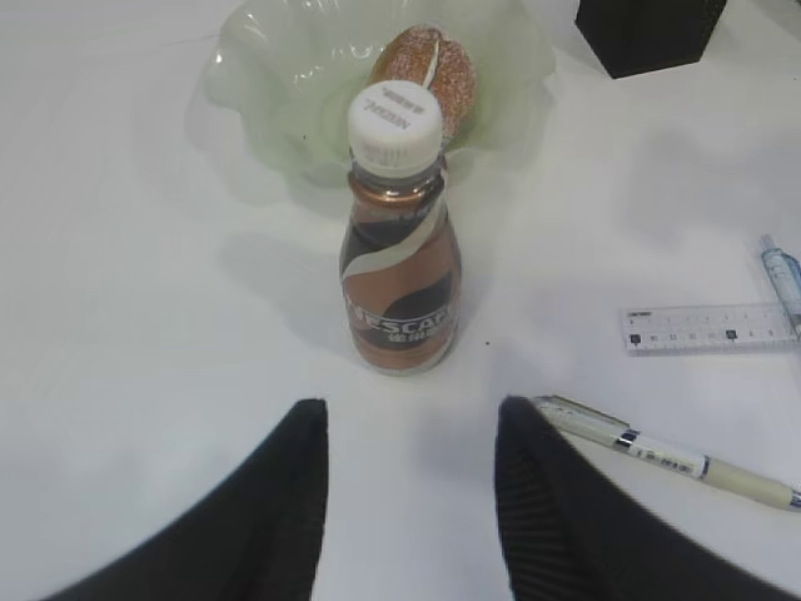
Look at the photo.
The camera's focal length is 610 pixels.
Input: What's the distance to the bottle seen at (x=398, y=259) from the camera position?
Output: Its depth is about 24.6 cm.
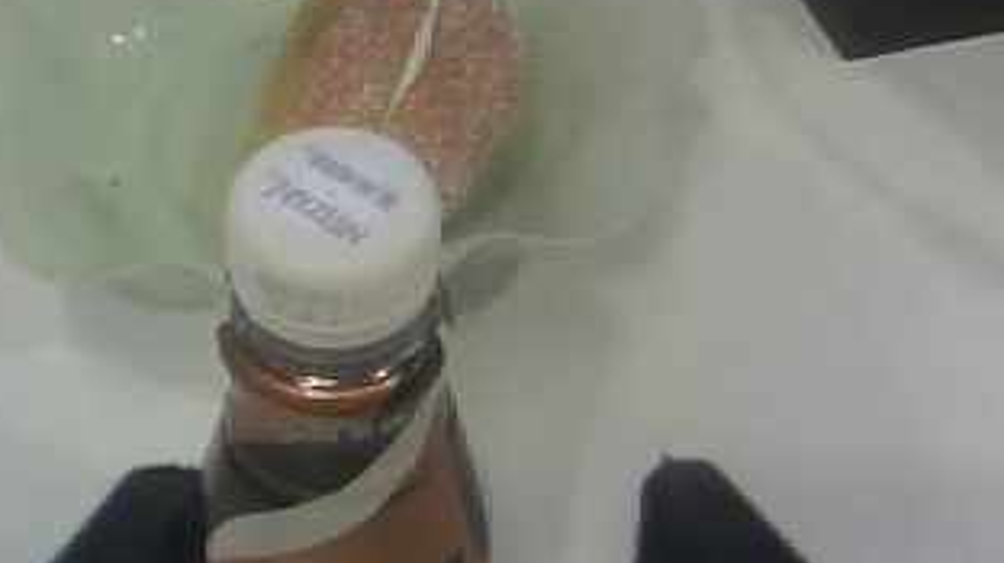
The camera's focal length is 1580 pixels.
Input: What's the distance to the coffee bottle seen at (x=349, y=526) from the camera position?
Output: Its depth is about 26.2 cm.
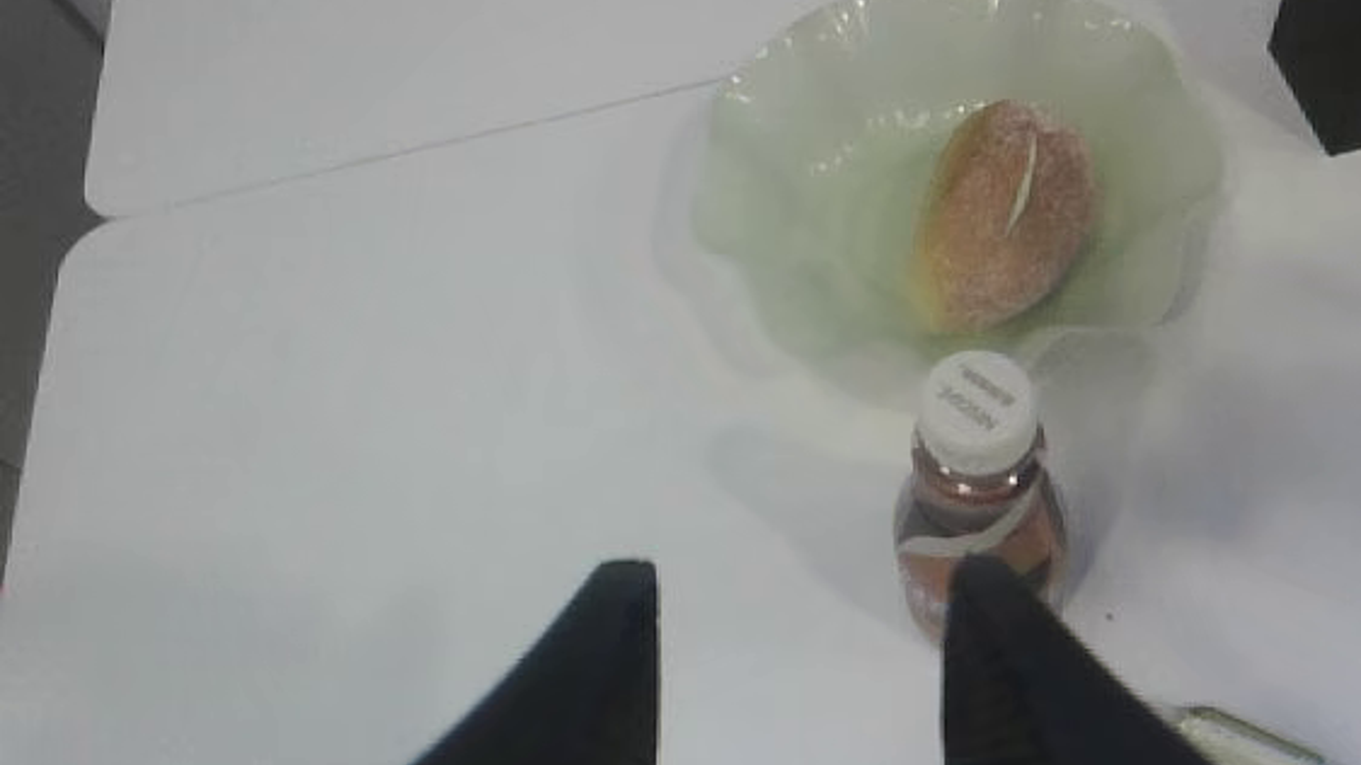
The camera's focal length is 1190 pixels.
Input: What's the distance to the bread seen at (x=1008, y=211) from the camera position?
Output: Its depth is about 47.0 cm.
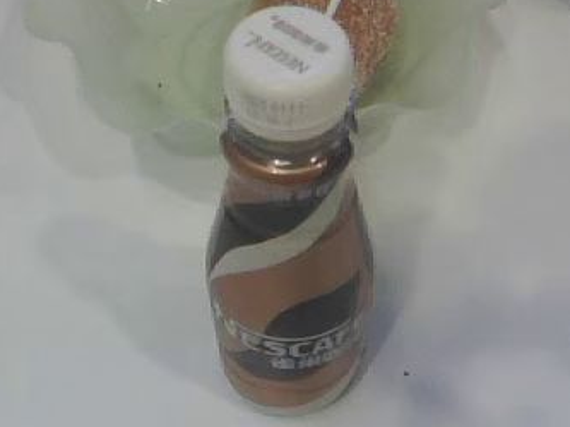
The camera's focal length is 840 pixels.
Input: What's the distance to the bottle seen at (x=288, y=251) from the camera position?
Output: Its depth is about 24.4 cm.
